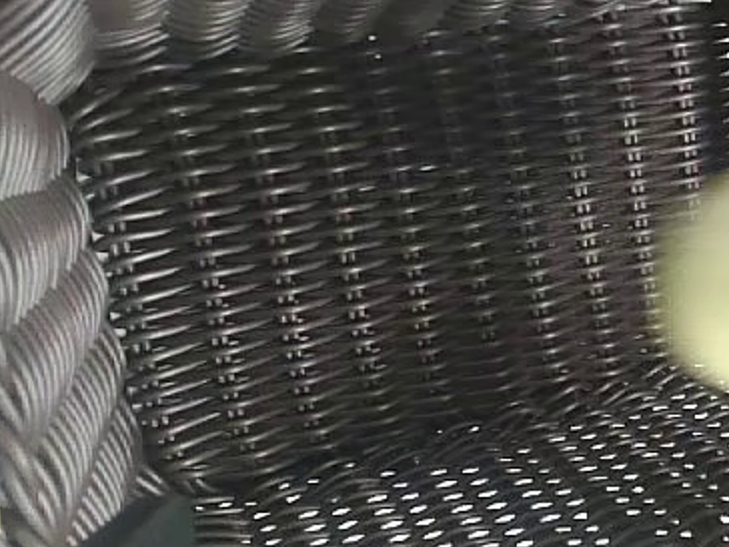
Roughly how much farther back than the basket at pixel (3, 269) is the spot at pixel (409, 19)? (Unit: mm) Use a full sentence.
Relative to the camera, the spot at pixel (409, 19) is deeper than the basket at pixel (3, 269) by 92 mm.
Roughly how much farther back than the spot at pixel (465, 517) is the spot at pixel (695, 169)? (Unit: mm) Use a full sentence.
Relative to the camera, the spot at pixel (695, 169) is deeper than the spot at pixel (465, 517) by 56 mm.
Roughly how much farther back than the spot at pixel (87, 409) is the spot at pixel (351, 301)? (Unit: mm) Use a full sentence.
Relative to the camera, the spot at pixel (351, 301) is deeper than the spot at pixel (87, 409) by 66 mm.
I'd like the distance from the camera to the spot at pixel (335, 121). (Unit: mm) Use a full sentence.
Seen from the camera, the spot at pixel (335, 121) lies at a depth of 297 mm.
